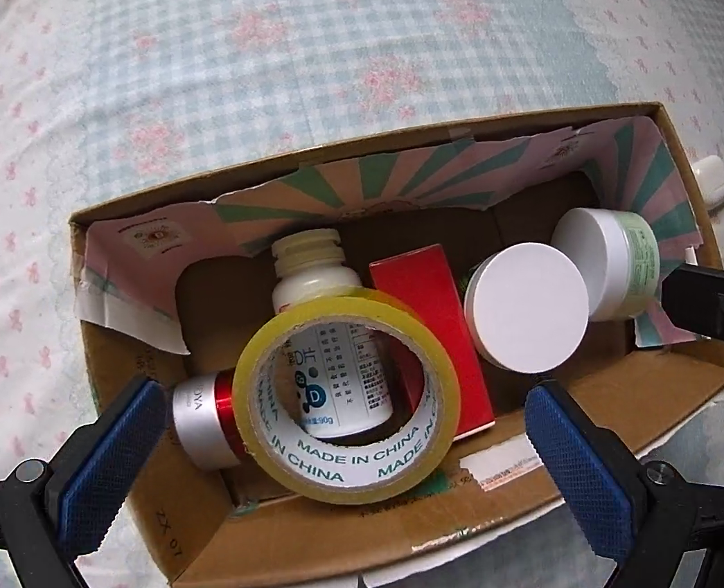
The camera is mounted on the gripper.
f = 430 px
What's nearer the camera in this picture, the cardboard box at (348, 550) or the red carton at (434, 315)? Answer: the cardboard box
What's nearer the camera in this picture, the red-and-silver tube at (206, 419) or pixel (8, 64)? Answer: the red-and-silver tube at (206, 419)
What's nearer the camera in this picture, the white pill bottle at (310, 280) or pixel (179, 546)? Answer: pixel (179, 546)
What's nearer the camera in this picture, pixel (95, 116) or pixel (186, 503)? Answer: pixel (186, 503)
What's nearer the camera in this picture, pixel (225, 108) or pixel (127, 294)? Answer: pixel (127, 294)
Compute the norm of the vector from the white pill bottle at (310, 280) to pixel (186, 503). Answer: 13.0 cm
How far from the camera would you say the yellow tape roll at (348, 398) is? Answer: 20.3 cm
